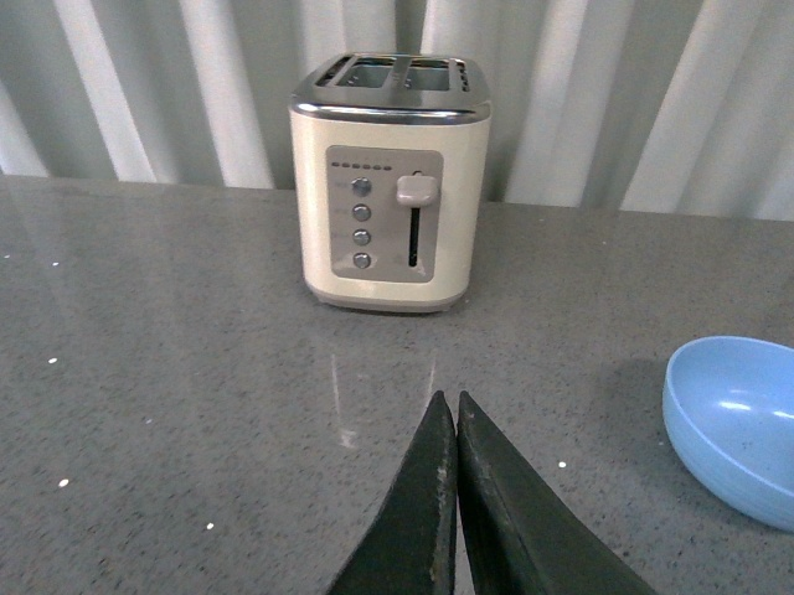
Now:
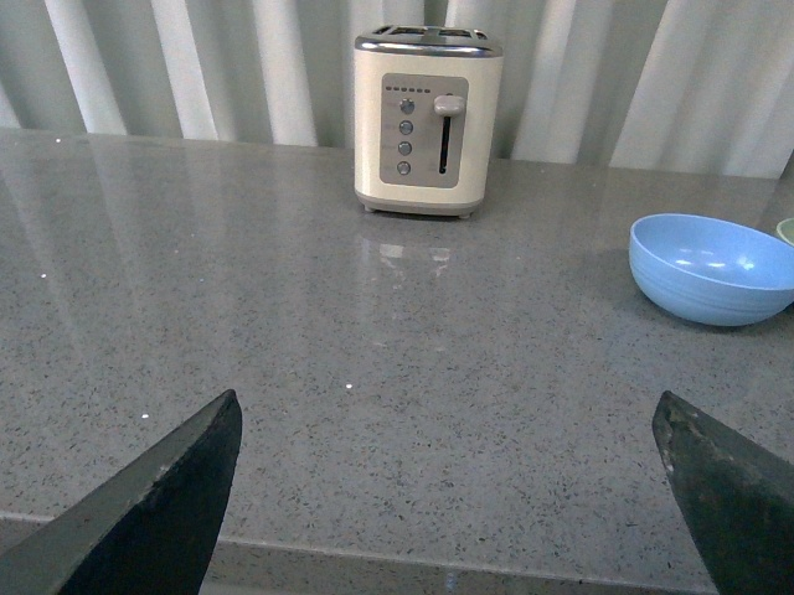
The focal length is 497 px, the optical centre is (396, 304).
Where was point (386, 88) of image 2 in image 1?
[332, 164]
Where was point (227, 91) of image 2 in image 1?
[163, 125]
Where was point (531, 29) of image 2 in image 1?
[527, 50]
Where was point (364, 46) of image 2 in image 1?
[302, 108]
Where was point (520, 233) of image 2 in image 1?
[514, 334]
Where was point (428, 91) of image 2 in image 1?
[389, 168]
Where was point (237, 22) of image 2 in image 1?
[168, 45]
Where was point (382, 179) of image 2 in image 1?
[335, 272]
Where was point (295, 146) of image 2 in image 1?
[247, 190]
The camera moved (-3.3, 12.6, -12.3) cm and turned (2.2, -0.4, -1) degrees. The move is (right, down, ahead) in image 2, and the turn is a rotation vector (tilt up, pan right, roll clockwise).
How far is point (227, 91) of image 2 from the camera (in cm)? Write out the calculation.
In image 1: (163, 125)
Lens distortion: small
With the camera's turn undone = (163, 125) rotated by (-2.2, 0.4, 1) degrees = (173, 143)
Shift in x = 173 - 227 = -54 px
Pixels from centre = 173 - 396 = -223 px
Depth = (focal length · move right - pixels from centre · move ahead) / shift = (497 · (-3.3) - (-223) · (-12.3)) / (-54) = (-1640.1 - 2742.9) / (-54) = -4383 / (-54) = 81.2 cm
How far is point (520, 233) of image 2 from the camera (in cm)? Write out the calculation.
In image 1: (514, 334)
Lens distortion: small
With the camera's turn undone = (514, 334) rotated by (-2.2, 0.4, 1) degrees = (517, 355)
Shift in y = 355 - 233 = 122 px
Pixels from centre = 355 - 304 = 51 px
Depth = (focal length · move down - pixels from centre · move ahead) / shift = (497 · 12.6 - 51 · (-12.3)) / 122 = (6262.2 - (-627.3)) / 122 = 6889.5 / 122 = 56.5 cm
